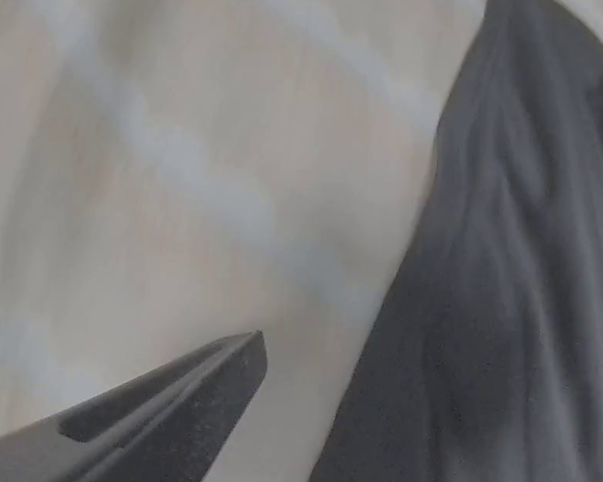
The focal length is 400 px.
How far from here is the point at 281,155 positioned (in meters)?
0.142

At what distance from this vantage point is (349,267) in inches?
5.50

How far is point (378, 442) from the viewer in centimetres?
13.0

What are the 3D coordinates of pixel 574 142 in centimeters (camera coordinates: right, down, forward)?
(11.7, -3.9, 14.3)

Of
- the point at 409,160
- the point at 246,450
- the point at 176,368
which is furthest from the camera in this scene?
the point at 409,160

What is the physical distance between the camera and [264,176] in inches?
5.53

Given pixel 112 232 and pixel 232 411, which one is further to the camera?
pixel 112 232

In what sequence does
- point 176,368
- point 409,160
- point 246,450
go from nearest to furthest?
1. point 176,368
2. point 246,450
3. point 409,160

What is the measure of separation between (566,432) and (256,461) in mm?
114

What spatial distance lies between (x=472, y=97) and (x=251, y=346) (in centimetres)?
12.7

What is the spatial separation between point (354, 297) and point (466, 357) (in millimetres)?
45

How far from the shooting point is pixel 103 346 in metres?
0.126

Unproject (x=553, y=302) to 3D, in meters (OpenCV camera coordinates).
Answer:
(0.095, 0.029, 0.138)

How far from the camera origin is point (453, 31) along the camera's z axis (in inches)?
6.31

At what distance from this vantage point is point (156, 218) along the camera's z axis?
134 mm

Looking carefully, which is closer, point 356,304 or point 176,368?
point 176,368

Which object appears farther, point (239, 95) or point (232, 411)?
point (239, 95)

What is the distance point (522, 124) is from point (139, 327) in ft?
0.531

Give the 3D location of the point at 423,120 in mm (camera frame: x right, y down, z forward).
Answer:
(48, -48, 152)

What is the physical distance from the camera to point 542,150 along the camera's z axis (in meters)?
0.145

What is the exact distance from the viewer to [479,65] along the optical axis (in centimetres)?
15.2

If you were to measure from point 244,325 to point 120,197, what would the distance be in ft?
0.183
